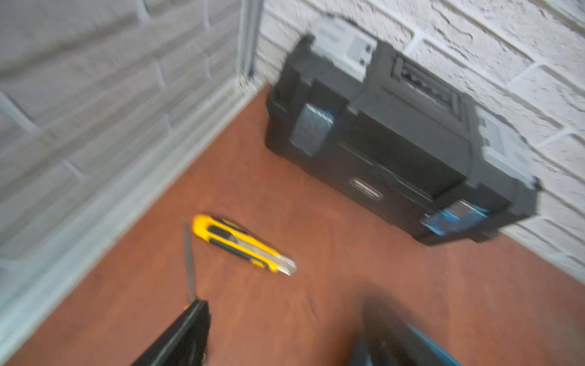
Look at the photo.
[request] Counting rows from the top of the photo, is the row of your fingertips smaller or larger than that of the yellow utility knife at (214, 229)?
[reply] larger
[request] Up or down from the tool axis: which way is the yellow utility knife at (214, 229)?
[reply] down
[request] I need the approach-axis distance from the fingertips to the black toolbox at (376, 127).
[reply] about 21.3 cm
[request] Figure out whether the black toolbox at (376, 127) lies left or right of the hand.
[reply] right
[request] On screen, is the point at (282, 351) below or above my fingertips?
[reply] below
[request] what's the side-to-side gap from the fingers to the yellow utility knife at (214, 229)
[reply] 10.7 cm left
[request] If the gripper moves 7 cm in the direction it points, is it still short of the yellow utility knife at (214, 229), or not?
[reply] yep
